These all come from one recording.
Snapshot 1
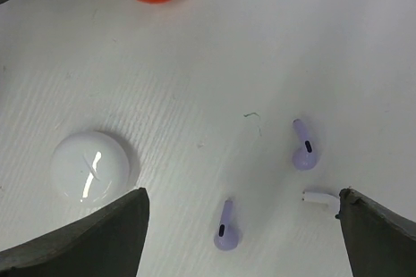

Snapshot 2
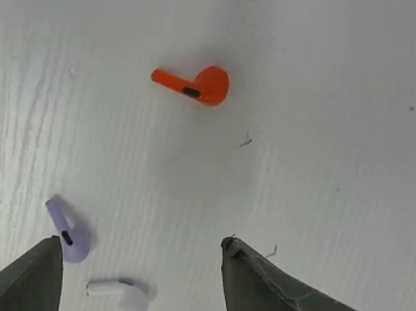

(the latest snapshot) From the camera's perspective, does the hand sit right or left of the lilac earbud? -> right
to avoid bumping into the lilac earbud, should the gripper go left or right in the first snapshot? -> left
